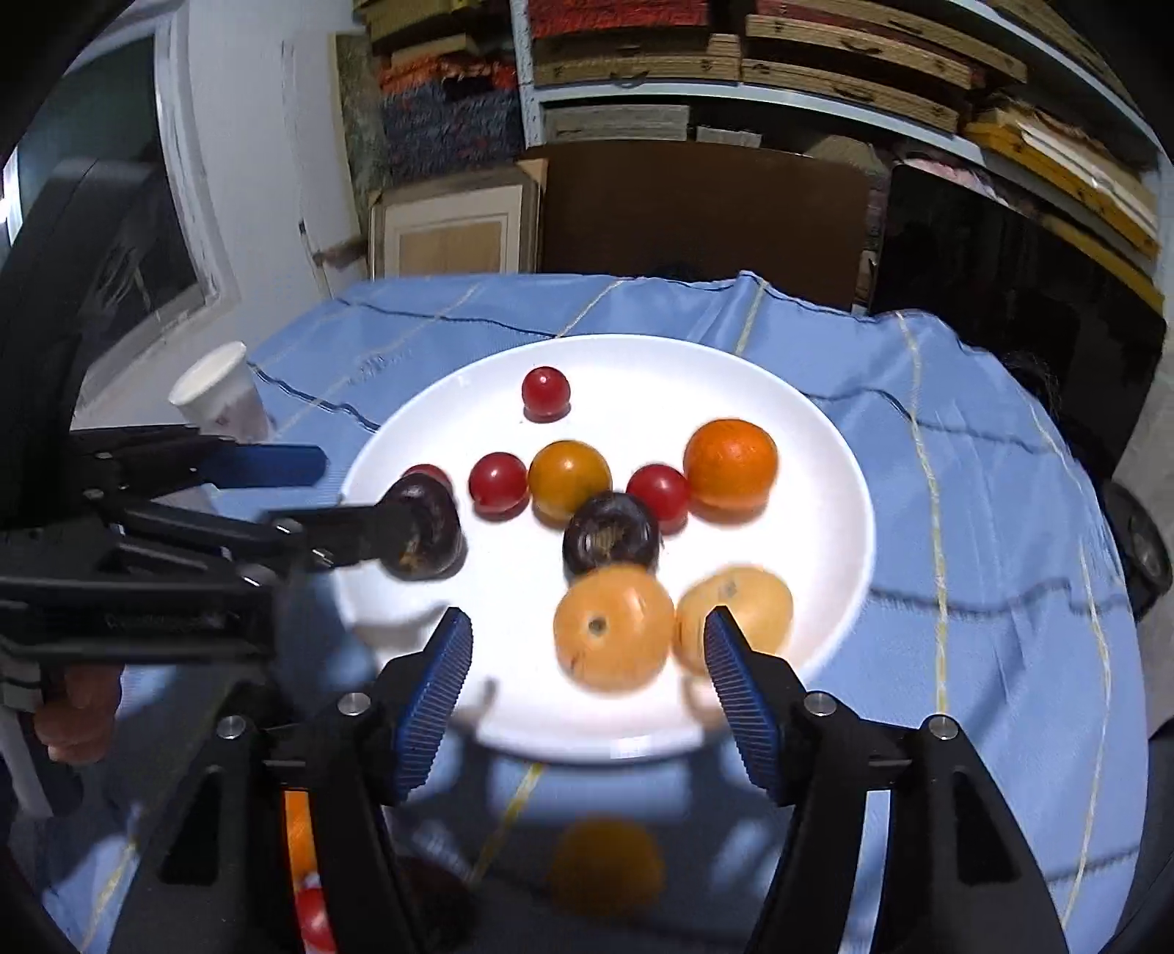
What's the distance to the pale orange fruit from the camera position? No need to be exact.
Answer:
15 cm.
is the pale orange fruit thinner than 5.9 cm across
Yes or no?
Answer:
Yes.
